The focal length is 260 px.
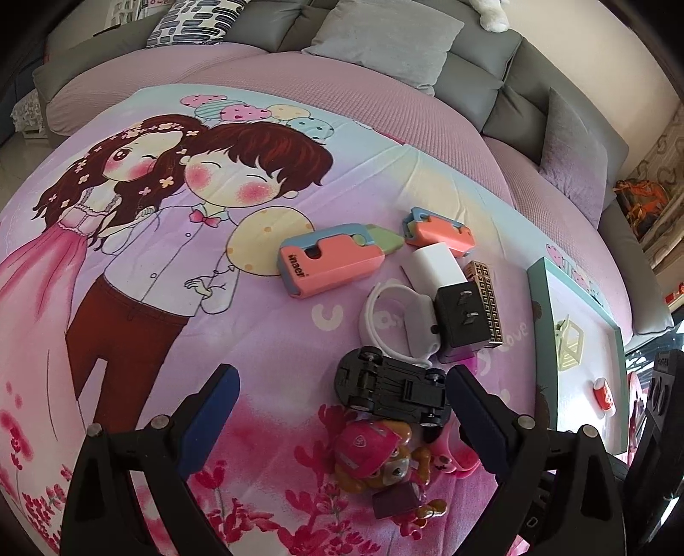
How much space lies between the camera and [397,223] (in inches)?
8.93

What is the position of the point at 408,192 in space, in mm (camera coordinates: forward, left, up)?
(256, -71, 108)

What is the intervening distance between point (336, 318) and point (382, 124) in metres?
0.357

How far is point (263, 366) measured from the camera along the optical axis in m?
0.140

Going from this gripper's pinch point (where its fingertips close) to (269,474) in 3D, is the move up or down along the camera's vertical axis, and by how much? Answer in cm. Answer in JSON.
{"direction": "down", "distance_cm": 6.1}

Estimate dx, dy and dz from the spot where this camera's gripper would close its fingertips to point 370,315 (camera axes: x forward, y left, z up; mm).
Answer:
(28, -18, 22)

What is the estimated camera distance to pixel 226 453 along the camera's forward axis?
110mm

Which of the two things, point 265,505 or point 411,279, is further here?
point 411,279

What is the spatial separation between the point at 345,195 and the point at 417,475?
21.9cm

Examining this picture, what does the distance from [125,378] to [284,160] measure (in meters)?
0.220

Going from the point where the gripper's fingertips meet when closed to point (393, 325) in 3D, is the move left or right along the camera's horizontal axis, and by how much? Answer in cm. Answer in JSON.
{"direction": "right", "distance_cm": 3.7}

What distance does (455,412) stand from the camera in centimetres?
9.6

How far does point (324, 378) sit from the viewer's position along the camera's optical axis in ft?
0.483

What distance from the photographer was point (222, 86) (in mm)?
304

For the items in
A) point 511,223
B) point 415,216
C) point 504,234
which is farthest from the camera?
point 511,223

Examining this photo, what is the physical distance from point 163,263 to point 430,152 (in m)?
0.413

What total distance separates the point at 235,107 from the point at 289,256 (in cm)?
25.2

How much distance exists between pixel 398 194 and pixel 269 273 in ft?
0.514

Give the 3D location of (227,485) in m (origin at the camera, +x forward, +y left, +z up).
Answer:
(0.102, 0.060, -0.100)

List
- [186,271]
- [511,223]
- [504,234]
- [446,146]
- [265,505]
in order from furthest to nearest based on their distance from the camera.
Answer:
[446,146]
[511,223]
[504,234]
[186,271]
[265,505]

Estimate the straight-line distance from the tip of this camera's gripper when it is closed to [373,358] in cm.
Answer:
2.1

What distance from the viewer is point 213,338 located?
0.138 metres

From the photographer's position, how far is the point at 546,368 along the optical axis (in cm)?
18.5

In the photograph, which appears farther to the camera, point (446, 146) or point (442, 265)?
point (446, 146)

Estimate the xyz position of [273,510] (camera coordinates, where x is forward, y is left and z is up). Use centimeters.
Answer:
(10.2, 3.6, -11.5)

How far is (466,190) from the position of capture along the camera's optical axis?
0.307m

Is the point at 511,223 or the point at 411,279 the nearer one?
the point at 411,279
